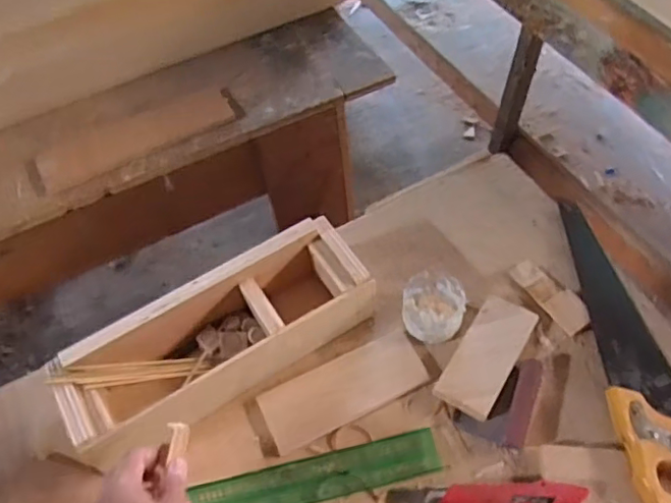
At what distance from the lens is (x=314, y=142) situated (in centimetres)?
103.4

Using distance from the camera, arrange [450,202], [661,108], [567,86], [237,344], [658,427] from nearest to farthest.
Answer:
[658,427] → [237,344] → [450,202] → [661,108] → [567,86]

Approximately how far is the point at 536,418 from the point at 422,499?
146 mm

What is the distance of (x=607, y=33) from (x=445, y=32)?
1220 millimetres

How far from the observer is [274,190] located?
3.572ft

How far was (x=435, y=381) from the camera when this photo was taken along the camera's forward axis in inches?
24.75

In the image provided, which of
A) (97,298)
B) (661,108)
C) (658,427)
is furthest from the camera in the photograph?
(97,298)

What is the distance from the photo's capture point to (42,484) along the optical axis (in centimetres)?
59.8

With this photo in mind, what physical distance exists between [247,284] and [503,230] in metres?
0.328

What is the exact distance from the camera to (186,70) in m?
0.995

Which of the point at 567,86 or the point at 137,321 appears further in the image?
the point at 567,86

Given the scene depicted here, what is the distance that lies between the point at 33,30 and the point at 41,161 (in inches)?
7.44

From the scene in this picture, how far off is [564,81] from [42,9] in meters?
1.631

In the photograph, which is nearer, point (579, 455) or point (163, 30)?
point (579, 455)

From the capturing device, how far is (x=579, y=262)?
69.8cm

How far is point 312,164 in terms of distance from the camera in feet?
3.532

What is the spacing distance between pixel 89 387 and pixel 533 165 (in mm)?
1331

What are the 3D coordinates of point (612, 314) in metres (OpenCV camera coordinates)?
(0.305, 0.069, 0.659)

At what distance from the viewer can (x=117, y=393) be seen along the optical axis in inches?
25.41

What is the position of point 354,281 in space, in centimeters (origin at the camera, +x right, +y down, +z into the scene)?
(2.0, 3.1, 63.4)

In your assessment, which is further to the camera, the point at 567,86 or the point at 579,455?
the point at 567,86

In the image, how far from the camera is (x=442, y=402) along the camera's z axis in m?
0.623

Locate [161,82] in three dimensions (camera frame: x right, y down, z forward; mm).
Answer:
(-276, -267, 981)
